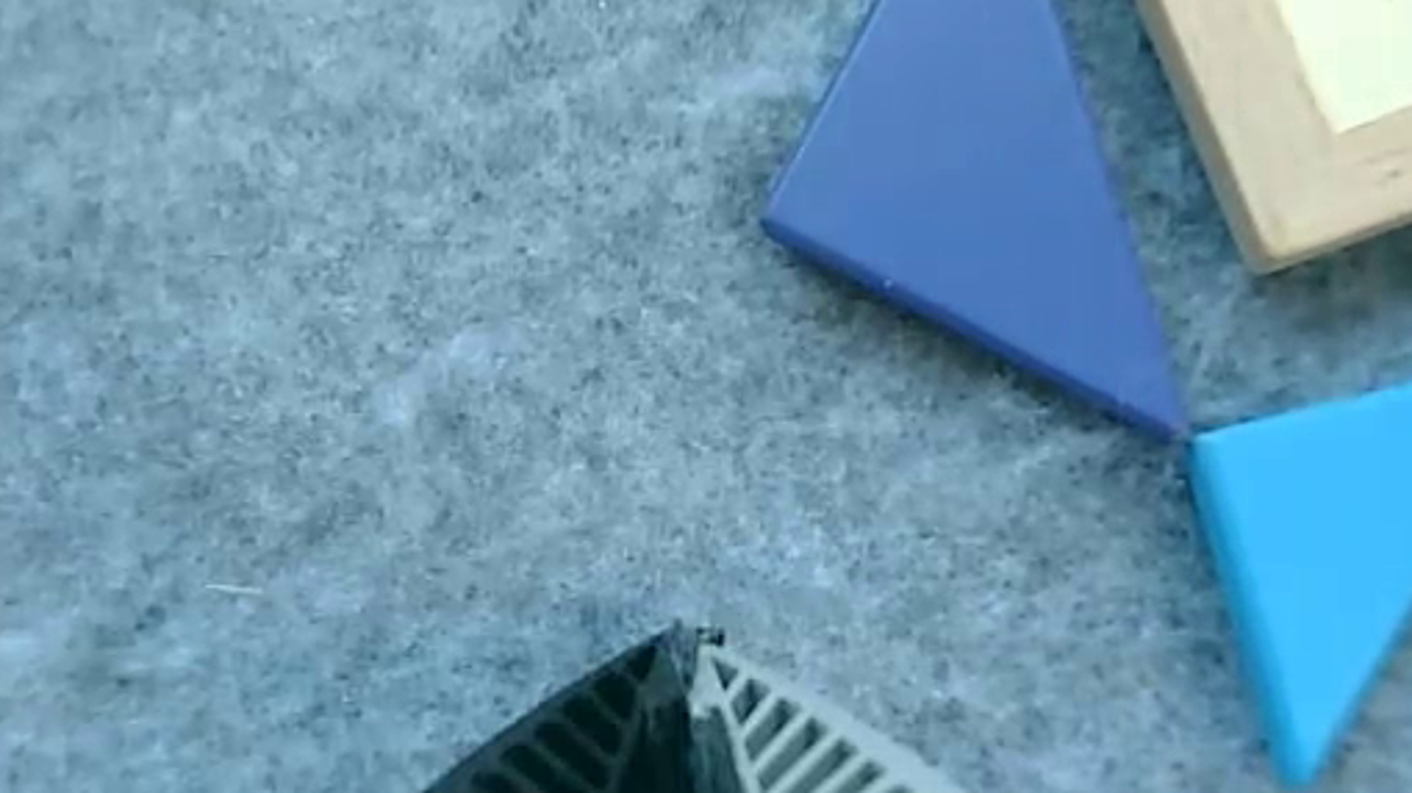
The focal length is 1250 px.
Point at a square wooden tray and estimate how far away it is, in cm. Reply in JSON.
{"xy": [1391, 1], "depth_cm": 12.1}
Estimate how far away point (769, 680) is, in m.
0.116
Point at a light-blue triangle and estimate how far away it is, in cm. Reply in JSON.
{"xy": [1335, 506], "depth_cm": 11.4}
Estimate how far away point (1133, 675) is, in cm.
12.5
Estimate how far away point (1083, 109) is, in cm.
12.1
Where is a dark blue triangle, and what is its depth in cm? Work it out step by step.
Location: (941, 181)
Edge pixels: (768, 225), (1090, 121)
Size in the image = √((1090 − 768)² + (225 − 121)²) = 338 px
Real size ≈ 3.2 cm
Distance from the camera = focal length × real size ÷ size in the image = 1250 × 3.2 ÷ 338 = 11.8 cm
